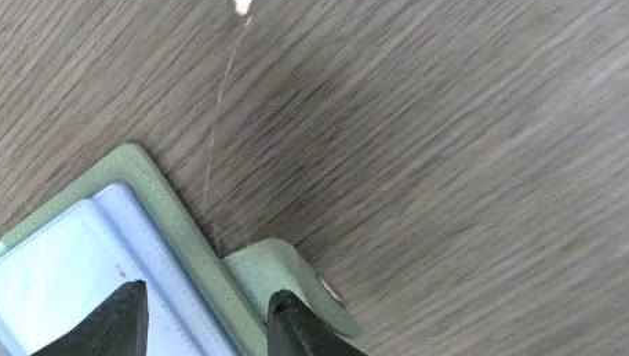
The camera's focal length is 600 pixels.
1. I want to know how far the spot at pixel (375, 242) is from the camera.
16 centimeters
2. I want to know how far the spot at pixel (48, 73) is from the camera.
16 centimeters
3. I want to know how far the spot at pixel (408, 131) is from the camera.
15 centimeters
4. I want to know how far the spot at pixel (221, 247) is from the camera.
16 centimeters
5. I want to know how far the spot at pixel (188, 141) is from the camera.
16 centimeters
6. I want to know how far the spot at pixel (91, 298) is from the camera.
17 centimeters
